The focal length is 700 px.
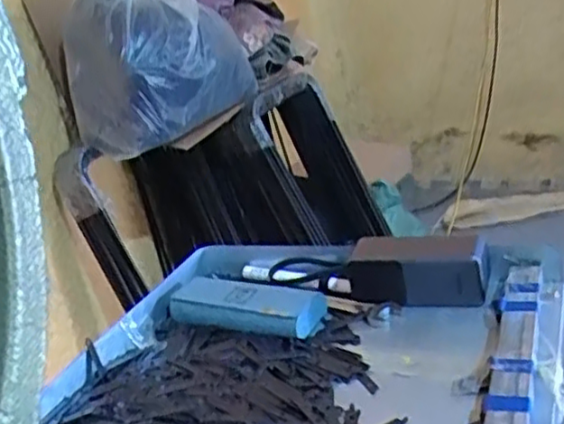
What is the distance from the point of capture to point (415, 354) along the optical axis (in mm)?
599

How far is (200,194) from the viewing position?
174.5 centimetres

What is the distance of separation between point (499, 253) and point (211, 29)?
91.6 centimetres

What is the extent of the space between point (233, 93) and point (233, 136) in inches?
4.02

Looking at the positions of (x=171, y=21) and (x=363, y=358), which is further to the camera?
(x=171, y=21)

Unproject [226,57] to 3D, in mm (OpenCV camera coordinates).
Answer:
(-118, -325, 1474)

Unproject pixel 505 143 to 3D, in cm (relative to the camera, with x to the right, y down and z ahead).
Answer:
(83.3, -25.5, 257.8)

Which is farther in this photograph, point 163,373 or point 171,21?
point 171,21

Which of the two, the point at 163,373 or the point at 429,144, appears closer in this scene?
the point at 163,373

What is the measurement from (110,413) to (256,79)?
3.841 feet

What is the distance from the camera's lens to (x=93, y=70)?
1.375 m

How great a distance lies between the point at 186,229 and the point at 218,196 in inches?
6.23

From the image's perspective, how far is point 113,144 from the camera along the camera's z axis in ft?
4.771

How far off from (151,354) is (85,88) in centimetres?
89.1

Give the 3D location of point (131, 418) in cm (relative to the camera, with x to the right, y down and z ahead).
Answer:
(-12.1, 16.5, 56.6)

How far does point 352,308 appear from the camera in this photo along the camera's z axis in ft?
2.252

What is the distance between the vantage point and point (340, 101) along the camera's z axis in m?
2.826

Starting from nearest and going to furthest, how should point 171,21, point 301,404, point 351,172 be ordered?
point 301,404 → point 171,21 → point 351,172

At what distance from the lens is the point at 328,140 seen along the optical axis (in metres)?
1.818

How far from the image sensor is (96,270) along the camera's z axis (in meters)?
1.636

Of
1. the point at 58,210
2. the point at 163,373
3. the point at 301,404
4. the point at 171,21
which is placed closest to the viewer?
the point at 301,404

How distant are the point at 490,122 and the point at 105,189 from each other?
1.462 m

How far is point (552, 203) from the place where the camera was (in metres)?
2.569
